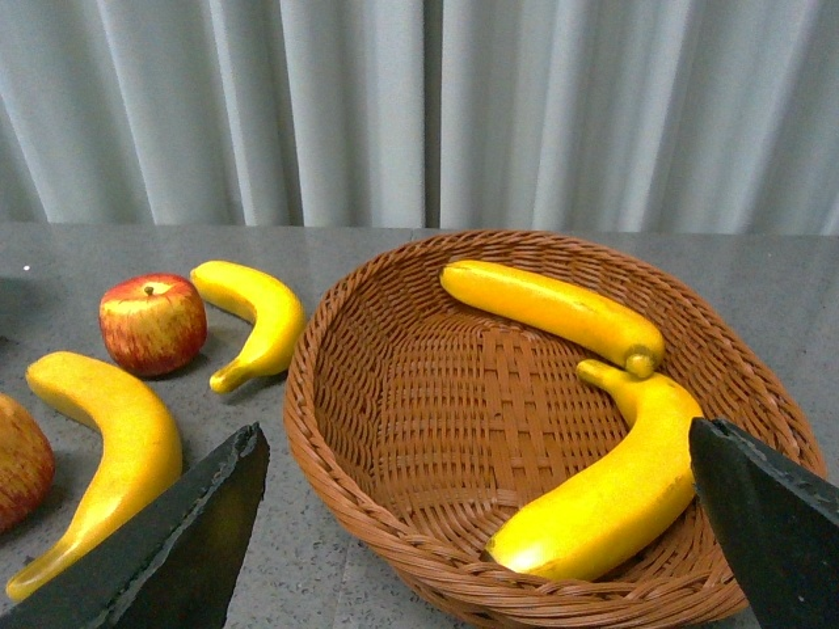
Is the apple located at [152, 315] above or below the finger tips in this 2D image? above
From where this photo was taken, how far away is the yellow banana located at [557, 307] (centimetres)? 37.7 centimeters
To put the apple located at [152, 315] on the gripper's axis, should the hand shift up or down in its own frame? down
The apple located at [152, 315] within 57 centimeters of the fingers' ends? yes
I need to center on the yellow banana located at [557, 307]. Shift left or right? right
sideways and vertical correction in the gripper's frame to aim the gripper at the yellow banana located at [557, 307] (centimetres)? right: 9.0 centimeters, then down: 11.1 centimeters
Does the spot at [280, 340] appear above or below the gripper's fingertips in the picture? above
